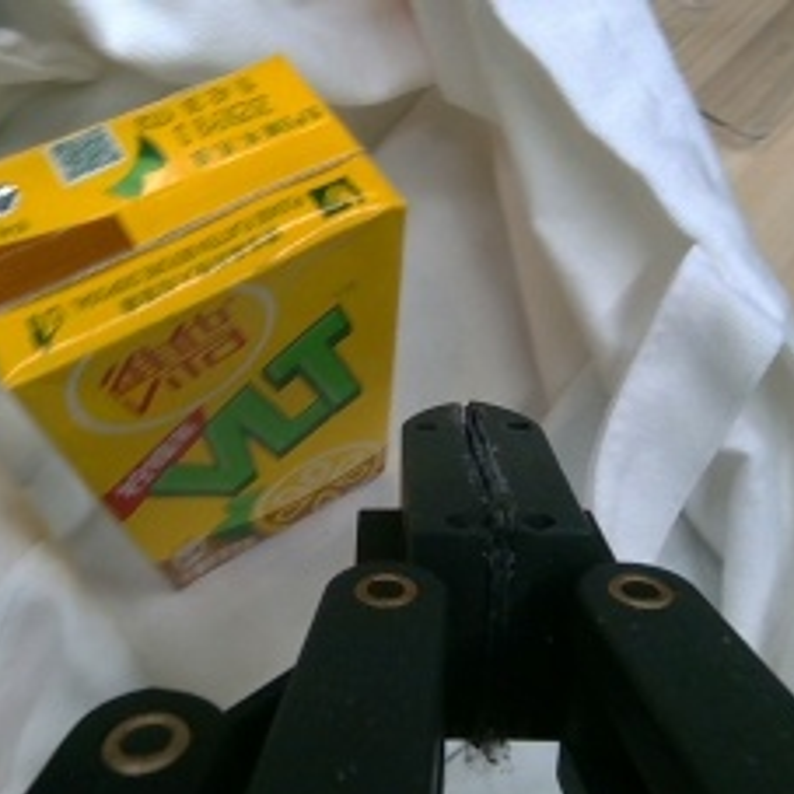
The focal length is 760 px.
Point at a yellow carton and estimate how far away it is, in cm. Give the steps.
Pixel: (169, 250)
Edges: (22, 401), (404, 210)
Apparent span = √((404 - 22)² + (401 - 210)²) = 427 px
Actual span ≈ 6.1 cm
Depth = focal length · actual span / apparent span = 760 · 6.1 / 427 = 10.9 cm
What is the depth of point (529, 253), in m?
0.205
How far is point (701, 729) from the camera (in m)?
0.055
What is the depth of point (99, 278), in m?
0.106
